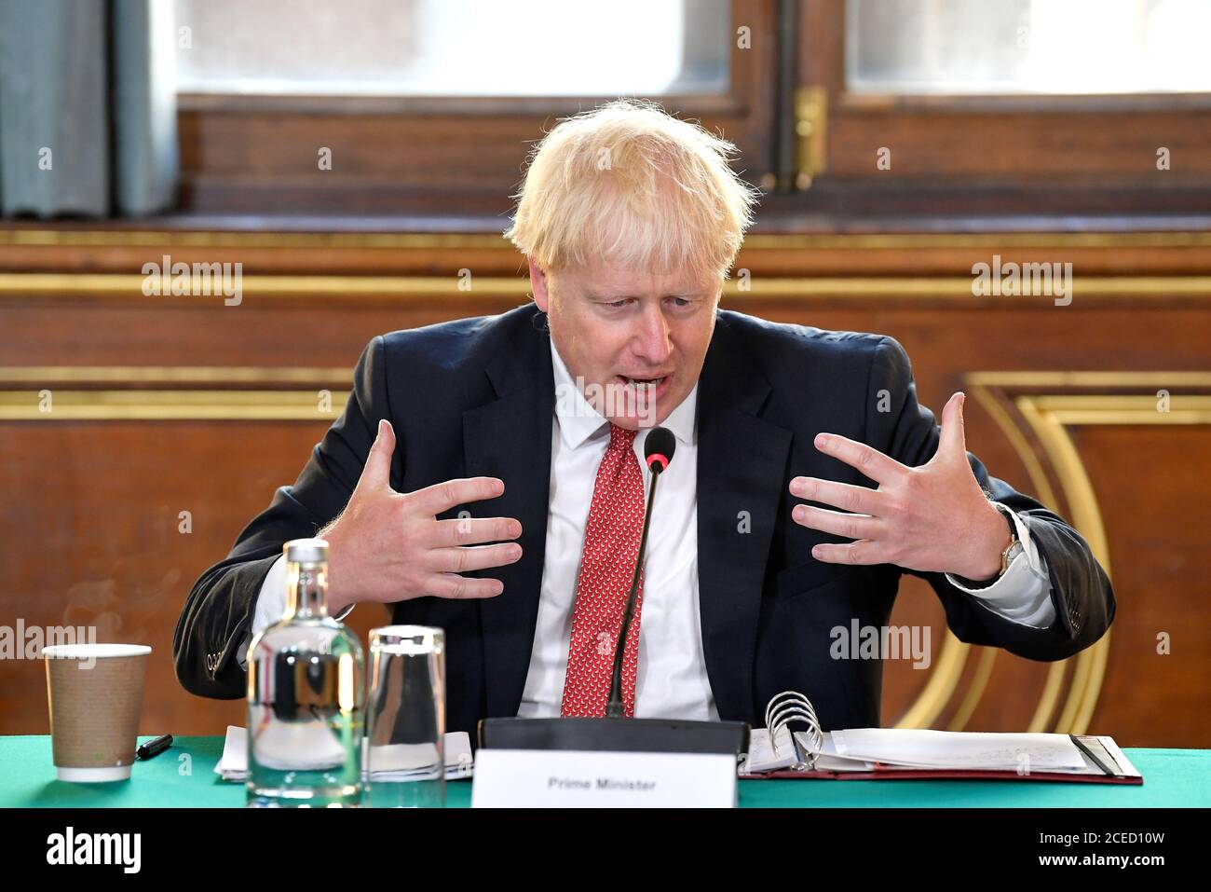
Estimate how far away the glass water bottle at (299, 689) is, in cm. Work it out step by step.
Opposite edges: (306, 539), (306, 806)
Actual size ~ 20.4 cm
Size in pixels = 806 - 539 = 267 px
Focal length ~ 4180 px
Distance from the camera = focal length * actual size / size in pixels = 4180 * 20.4 / 267 = 319.4 cm
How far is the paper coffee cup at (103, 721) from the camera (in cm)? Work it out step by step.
Opposite edges: (94, 643), (94, 783)
Actual size ~ 11.2 cm
Size in pixels = 783 - 643 = 140 px
Distance from the camera = focal length * actual size / size in pixels = 4180 * 11.2 / 140 = 334.4 cm
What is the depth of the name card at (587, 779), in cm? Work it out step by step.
Opposite edges: (472, 778), (737, 778)
Actual size ~ 19.9 cm
Size in pixels = 737 - 472 = 265 px
Distance from the camera = focal length * actual size / size in pixels = 4180 * 19.9 / 265 = 313.9 cm
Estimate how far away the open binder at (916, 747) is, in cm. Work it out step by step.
Opposite edges: (738, 767), (1142, 774)
Actual size ~ 32.9 cm
Size in pixels = sqrt((1142 - 738)**2 + (774 - 767)**2) = 404 px
Distance from the camera = focal length * actual size / size in pixels = 4180 * 32.9 / 404 = 340.4 cm
